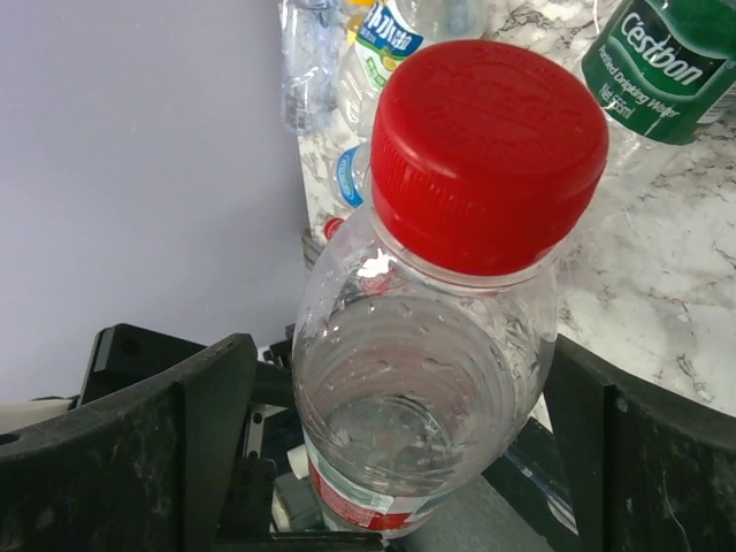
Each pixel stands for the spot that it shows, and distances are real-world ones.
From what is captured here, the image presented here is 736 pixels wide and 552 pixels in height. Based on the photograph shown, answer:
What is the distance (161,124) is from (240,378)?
672 millimetres

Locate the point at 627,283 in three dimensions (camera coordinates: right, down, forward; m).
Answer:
(0.158, 0.005, 0.290)

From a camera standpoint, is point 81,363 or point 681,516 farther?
point 81,363

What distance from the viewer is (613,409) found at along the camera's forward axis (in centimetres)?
8.8

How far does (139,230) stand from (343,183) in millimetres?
405

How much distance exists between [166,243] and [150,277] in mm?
58

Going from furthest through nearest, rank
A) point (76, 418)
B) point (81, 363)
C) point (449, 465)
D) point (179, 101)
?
point (81, 363), point (179, 101), point (449, 465), point (76, 418)

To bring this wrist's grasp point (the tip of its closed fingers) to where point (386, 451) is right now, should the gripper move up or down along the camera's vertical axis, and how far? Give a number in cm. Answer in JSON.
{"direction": "down", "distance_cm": 2.2}

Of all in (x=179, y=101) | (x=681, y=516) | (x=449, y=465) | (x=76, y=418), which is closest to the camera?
(x=681, y=516)

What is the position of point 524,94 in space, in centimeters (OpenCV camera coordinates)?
(2.2, -2.5, 6.8)

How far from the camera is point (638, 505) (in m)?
0.078

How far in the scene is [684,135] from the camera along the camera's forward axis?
189 millimetres

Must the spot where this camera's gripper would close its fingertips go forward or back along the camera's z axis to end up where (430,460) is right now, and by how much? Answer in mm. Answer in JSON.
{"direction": "back", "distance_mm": 31}

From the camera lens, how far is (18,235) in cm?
69.4

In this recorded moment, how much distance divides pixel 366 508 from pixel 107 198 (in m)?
0.695

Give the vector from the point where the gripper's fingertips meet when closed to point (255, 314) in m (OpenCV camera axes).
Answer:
(-0.200, 0.048, 0.737)

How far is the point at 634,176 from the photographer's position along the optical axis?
0.874ft

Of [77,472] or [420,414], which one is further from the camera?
[420,414]

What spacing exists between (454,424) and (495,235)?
59 mm

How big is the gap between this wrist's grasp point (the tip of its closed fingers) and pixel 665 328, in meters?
0.208

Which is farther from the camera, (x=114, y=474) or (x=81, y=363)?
(x=81, y=363)

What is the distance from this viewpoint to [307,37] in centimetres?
53.1

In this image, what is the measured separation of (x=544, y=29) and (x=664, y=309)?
0.184m

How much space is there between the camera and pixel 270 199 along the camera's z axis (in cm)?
82.1

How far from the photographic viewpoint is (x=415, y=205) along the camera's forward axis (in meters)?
0.068

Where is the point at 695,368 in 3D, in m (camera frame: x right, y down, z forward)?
(0.184, 0.052, 0.262)

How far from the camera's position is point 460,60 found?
7.1 cm
